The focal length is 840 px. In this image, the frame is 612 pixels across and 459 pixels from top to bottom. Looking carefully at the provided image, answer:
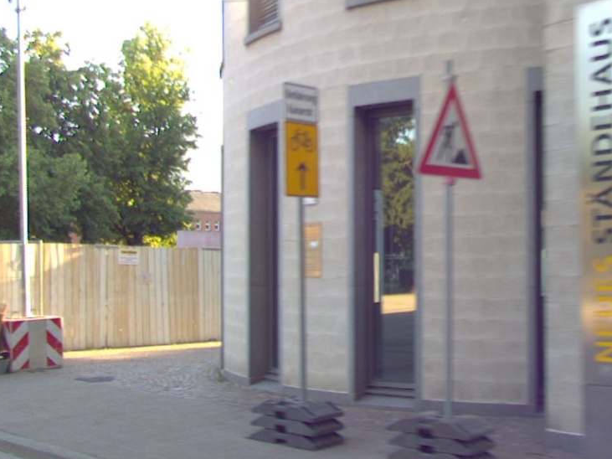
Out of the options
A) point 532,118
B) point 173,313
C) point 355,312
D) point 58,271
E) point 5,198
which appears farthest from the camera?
point 5,198

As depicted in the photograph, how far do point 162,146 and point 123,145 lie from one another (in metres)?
7.81

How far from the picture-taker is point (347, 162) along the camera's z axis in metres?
8.98

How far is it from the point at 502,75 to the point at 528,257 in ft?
5.69

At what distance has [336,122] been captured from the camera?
7131 millimetres

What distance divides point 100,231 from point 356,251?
54.7m

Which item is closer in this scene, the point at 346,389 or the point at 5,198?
the point at 346,389

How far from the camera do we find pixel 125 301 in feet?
56.6

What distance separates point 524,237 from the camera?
25.9ft

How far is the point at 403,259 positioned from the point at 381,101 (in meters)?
1.61

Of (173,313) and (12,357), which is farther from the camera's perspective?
(173,313)

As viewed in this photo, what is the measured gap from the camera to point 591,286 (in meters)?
5.75

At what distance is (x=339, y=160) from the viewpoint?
23.8 ft

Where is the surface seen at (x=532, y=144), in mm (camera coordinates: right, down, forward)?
(2180, -796, 7866)

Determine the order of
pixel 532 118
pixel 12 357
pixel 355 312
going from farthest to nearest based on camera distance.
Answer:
1. pixel 12 357
2. pixel 355 312
3. pixel 532 118

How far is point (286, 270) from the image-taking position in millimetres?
9541

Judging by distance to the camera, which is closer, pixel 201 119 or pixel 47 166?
pixel 47 166

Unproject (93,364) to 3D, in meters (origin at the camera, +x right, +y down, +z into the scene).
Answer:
(-3.45, 2.17, 14.07)

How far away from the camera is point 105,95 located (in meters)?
66.0

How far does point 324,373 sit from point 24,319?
28.3 feet

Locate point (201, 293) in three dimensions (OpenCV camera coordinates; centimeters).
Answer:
(-224, 136, 1843)

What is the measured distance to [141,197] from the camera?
72544 millimetres

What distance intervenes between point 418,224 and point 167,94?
65793 mm
